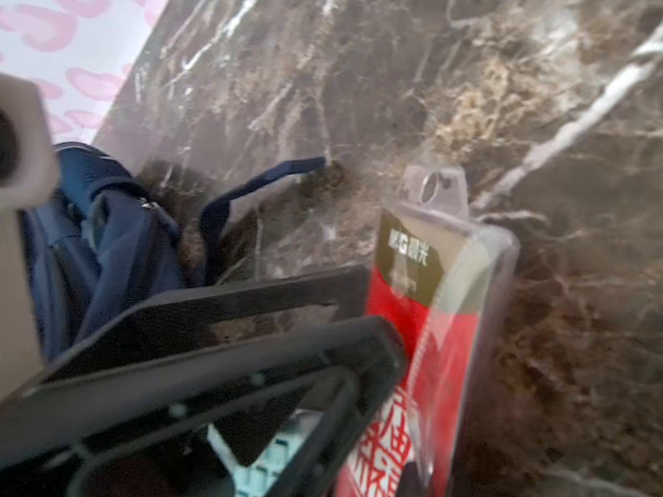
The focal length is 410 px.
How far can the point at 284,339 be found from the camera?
9.9 centimetres

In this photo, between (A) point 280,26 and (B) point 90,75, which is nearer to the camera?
(A) point 280,26

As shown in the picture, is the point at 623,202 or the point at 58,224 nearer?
the point at 623,202

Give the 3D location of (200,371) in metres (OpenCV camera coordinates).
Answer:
(-0.025, 0.023, 0.095)

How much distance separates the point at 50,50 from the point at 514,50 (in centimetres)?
56.6

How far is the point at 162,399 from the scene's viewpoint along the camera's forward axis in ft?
0.299

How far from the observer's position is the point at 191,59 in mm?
352

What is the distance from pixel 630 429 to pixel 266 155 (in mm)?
206

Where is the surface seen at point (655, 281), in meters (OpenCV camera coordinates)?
(0.076, 0.008, 0.083)

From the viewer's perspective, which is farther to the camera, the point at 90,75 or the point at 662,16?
the point at 90,75

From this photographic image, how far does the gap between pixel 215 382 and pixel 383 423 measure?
0.054 m

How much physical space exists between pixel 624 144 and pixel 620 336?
0.046 m

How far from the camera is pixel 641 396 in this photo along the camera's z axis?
8.4 cm

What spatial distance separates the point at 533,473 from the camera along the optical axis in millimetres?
105

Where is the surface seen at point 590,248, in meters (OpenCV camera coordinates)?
(0.067, 0.000, 0.095)

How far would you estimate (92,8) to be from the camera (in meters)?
0.478

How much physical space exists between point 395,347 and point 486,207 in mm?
52

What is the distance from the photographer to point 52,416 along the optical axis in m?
0.089

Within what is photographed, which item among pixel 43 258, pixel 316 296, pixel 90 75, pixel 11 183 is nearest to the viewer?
pixel 11 183

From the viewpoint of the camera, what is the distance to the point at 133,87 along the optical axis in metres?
0.482

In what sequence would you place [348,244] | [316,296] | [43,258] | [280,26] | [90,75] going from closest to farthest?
[316,296] < [348,244] < [280,26] < [43,258] < [90,75]

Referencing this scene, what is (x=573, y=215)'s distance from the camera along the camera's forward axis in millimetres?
99
